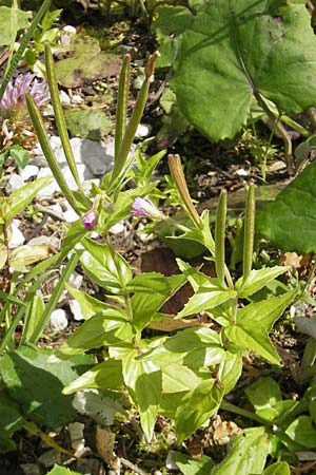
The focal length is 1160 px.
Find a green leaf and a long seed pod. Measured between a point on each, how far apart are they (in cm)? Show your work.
Green leaf: at (143, 388), depth ≈ 39.7 cm
Long seed pod: at (60, 115), depth ≈ 34.2 cm
Gap in the image plane ≈ 9.1 cm
Depth gap = 39.7 - 34.2 = 5.5 cm
Distance = sqrt(gap in the image plane^2 + depth gap^2) = sqrt(9.1^2 + 5.5^2) = 10.6 cm
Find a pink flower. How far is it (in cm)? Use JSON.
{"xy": [145, 209], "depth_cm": 36.1}
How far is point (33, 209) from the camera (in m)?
0.524
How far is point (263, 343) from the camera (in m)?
0.374
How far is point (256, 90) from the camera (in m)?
0.491
